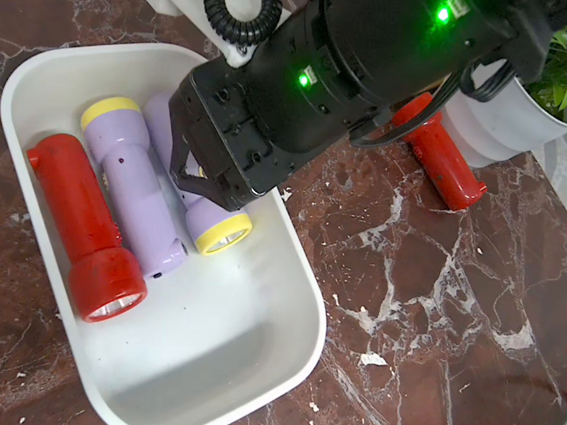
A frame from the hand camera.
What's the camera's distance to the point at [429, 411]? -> 38.6 centimetres
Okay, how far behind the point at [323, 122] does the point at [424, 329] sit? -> 22.2 centimetres
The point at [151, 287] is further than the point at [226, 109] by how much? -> 9.3 centimetres
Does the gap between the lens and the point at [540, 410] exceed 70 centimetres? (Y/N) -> N
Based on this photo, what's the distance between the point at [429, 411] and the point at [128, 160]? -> 32.6 centimetres
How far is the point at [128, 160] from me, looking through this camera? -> 29.2 centimetres
